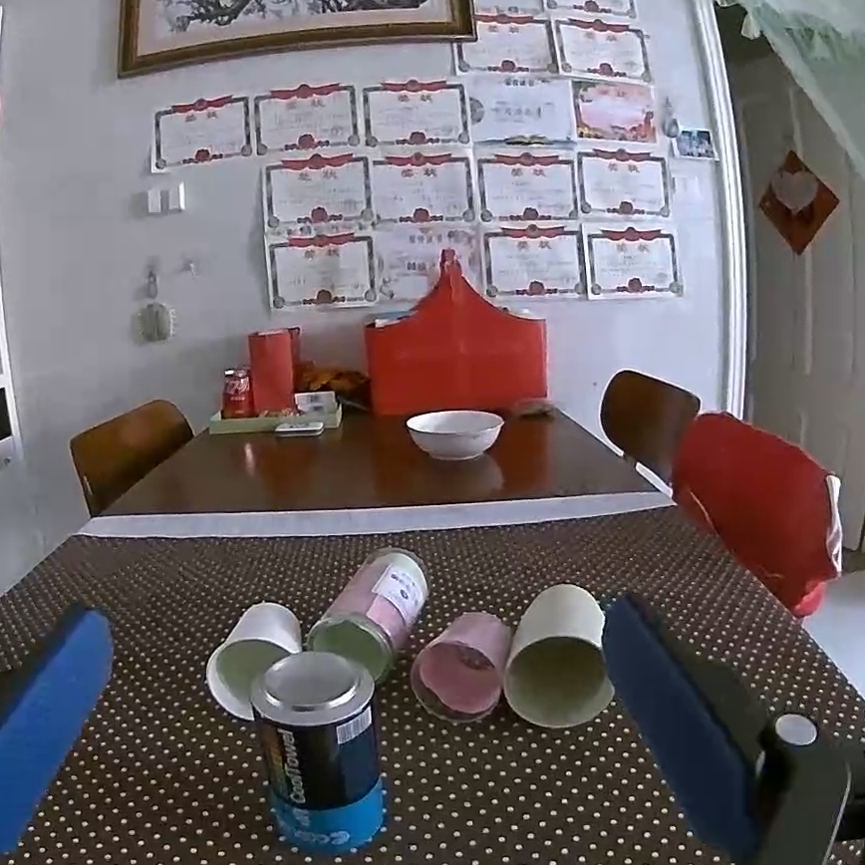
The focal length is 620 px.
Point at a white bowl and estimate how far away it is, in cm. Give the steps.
Pixel: (438, 442)
Edges: (411, 435), (497, 435)
Size in the image = 497 - 411 = 86 px
Physical size: about 14.8 cm
Depth = focal length * physical size / size in the image = 620 * 14.8 / 86 = 106.7 cm
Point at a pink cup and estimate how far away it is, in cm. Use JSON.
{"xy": [454, 677], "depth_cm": 42.8}
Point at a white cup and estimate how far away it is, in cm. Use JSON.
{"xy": [266, 632], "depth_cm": 43.3}
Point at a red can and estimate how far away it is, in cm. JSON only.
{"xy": [239, 385], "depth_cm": 143.8}
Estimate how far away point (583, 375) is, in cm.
156.8
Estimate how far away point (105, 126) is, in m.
1.467
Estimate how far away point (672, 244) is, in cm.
146.9
